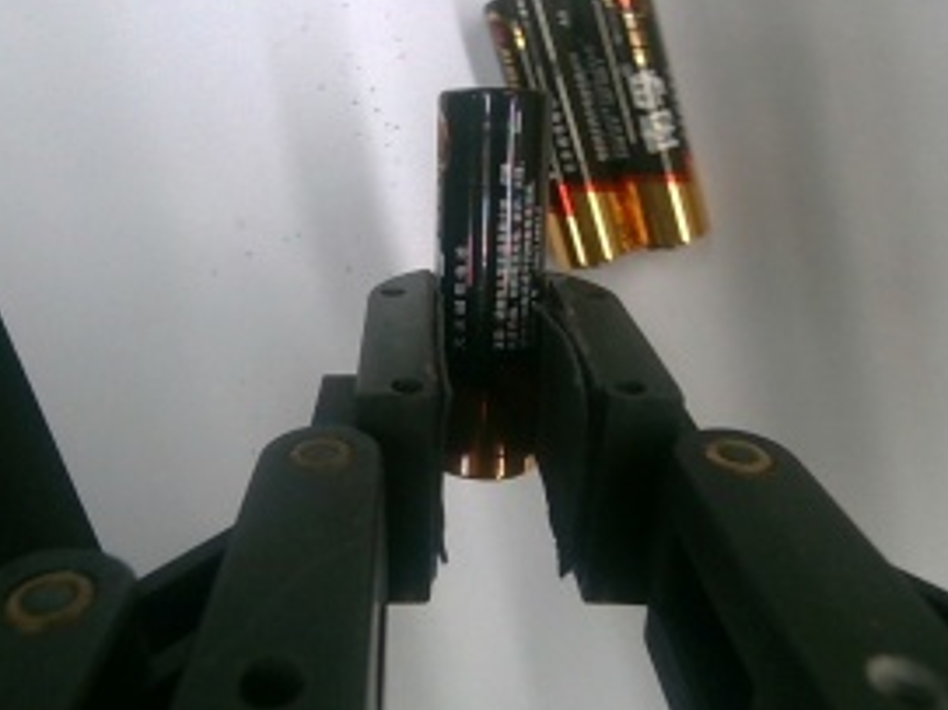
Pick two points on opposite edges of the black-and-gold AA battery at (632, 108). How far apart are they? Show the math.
Real size ~ 1.2 cm
Opposite edges: (603, 116), (674, 97)
Apparent size = sqrt((674 - 603)**2 + (116 - 97)**2) = 73 px
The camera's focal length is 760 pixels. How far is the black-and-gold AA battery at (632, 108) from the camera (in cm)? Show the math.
Distance = focal length * real size / apparent size = 760 * 1.2 / 73 = 12.5 cm
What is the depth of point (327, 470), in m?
0.07
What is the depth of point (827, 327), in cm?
15.1
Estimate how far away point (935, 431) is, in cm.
15.6
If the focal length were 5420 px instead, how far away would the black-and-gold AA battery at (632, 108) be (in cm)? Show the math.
Distance = focal length * real size / apparent size = 5420 * 1.2 / 73 = 89.1 cm
